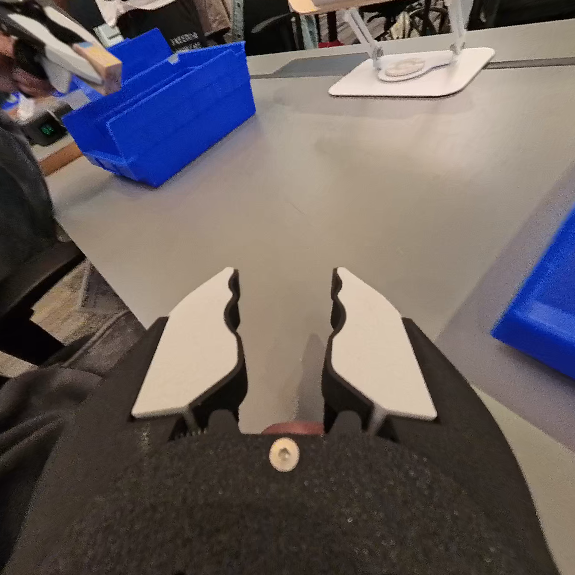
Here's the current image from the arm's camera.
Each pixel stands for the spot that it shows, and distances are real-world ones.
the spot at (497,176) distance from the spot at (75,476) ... 34.4cm
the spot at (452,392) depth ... 6.5cm
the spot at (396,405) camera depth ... 6.2cm
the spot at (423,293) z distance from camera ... 18.6cm
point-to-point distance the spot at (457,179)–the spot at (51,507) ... 33.4cm
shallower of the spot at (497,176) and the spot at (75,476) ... the spot at (75,476)
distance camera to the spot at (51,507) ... 4.5cm
